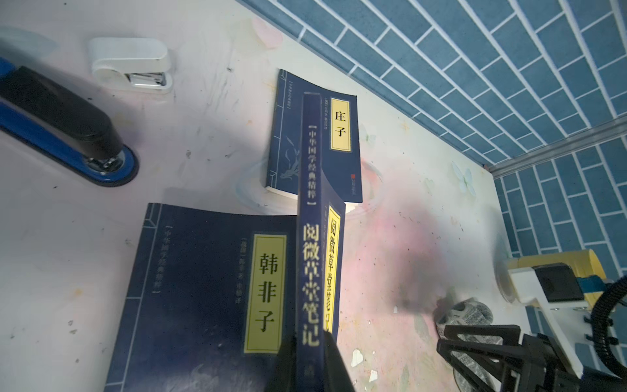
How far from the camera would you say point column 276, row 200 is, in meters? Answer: 0.279m
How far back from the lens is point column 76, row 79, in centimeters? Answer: 20.4cm
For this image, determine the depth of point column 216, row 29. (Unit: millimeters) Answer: 298mm
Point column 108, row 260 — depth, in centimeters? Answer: 18.3cm
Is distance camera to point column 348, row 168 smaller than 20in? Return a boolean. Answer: true
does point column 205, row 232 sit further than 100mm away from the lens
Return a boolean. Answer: true
